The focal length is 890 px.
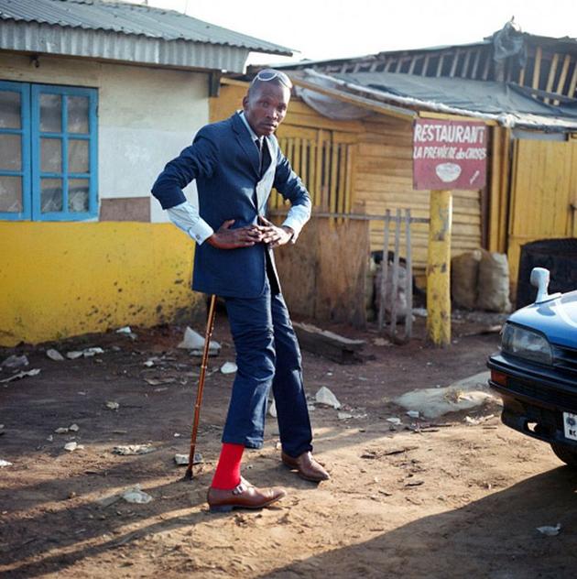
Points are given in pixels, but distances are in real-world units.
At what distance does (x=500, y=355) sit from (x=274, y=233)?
1.36 meters

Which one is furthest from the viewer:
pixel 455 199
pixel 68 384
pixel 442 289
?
pixel 455 199

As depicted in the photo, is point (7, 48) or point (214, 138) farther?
point (7, 48)

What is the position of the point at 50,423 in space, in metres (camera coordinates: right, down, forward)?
(-1.62, 0.91, 6.03)

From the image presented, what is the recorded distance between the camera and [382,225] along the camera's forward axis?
1254cm

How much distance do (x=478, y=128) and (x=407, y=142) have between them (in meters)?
3.58

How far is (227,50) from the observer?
8.83 metres

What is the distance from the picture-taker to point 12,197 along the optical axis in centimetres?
833

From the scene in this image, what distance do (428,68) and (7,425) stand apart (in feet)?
36.1

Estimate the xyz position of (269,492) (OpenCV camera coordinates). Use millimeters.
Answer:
(-93, 1004, 4387)

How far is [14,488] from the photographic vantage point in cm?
451

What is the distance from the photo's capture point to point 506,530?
13.7ft

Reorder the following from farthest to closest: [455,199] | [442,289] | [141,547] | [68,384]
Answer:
[455,199], [442,289], [68,384], [141,547]

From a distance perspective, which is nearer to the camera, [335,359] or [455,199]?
[335,359]

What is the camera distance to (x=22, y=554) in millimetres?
3748

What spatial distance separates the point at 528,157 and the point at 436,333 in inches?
181

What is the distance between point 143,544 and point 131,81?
613 centimetres

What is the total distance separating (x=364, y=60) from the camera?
14391mm

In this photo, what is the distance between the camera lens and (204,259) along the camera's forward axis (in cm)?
436

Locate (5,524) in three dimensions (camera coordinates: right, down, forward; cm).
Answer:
(-129, 107, 403)

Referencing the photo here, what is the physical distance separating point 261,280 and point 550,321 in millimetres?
1440

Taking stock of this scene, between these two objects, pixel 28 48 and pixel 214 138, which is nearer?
pixel 214 138

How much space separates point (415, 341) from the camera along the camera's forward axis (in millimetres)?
9625
